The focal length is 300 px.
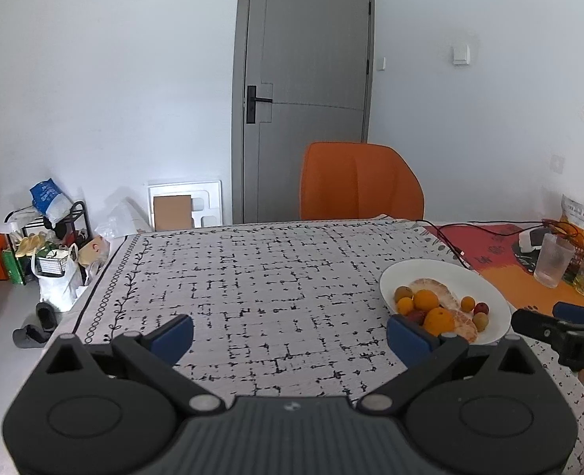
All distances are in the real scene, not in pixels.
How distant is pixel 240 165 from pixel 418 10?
4.596ft

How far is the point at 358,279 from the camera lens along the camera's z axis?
45.7cm

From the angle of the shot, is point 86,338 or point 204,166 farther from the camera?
point 204,166

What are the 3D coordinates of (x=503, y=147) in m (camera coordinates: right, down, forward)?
(0.778, -0.339, 0.840)

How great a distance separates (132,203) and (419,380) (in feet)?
6.37

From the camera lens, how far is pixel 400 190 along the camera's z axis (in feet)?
3.19

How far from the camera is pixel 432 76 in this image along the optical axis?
1.15 metres

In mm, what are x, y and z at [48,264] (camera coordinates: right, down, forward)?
(-1377, 140, 1232)

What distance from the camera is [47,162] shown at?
1.38 metres

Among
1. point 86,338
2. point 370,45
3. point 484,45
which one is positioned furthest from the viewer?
point 370,45

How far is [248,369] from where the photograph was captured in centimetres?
29.1

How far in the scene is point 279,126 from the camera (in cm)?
170.7

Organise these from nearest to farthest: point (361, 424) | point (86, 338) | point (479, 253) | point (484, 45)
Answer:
point (361, 424) → point (86, 338) → point (479, 253) → point (484, 45)

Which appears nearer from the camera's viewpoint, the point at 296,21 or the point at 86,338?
the point at 86,338

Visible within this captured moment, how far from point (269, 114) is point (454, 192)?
112.5cm

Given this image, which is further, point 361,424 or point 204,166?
point 204,166

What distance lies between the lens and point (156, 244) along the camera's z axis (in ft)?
1.76

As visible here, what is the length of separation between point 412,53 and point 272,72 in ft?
2.67

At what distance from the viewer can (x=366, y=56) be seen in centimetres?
162.5

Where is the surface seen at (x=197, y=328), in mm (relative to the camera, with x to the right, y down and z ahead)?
(-117, 111, 338)

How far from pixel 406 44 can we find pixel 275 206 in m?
1.30

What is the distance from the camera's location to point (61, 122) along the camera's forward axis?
1.32 metres

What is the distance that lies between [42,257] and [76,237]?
0.29 m
